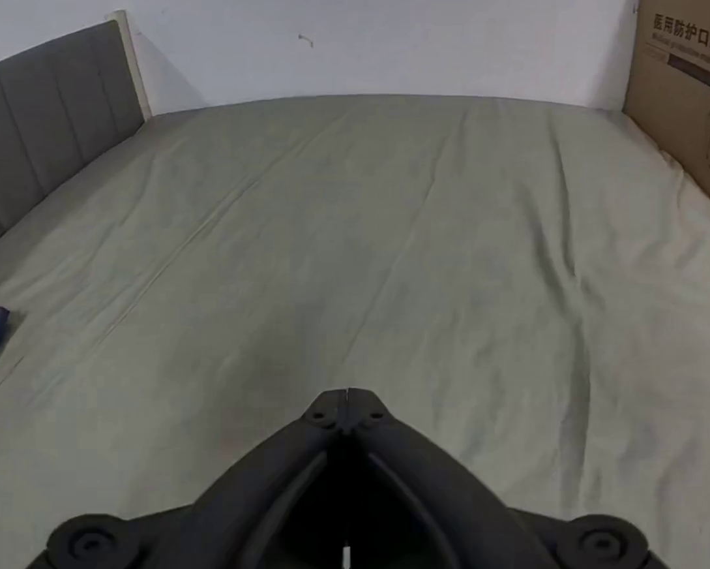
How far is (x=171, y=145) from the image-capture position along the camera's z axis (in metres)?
0.78

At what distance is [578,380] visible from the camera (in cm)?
29.3

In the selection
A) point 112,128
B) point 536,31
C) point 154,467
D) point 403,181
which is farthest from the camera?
point 112,128

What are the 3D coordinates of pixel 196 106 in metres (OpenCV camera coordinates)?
(-0.511, -0.561, 1.021)

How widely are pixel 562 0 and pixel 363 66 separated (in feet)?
1.89

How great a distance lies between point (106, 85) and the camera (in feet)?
2.63

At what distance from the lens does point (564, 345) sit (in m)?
0.32

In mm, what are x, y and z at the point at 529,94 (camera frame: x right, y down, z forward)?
(484, -506, 853)

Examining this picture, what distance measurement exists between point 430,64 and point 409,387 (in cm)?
86.9

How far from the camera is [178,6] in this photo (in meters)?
0.79

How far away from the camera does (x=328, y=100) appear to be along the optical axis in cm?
90.0

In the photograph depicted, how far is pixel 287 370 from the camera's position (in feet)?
1.09

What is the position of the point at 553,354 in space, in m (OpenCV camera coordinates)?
(0.186, 0.070, 0.317)

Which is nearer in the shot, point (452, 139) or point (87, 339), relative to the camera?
point (87, 339)

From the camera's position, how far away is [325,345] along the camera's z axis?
1.144ft

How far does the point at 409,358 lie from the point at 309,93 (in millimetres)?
891

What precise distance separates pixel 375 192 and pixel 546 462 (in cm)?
41.9

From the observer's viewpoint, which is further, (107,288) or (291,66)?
(291,66)

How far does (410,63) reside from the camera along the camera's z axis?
2.811 ft

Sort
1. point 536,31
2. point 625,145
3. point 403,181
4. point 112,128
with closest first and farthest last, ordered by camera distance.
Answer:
point 403,181
point 625,145
point 536,31
point 112,128

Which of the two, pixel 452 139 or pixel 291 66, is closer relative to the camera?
pixel 452 139

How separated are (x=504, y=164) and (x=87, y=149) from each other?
102.5 centimetres

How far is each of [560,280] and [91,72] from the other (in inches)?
46.25
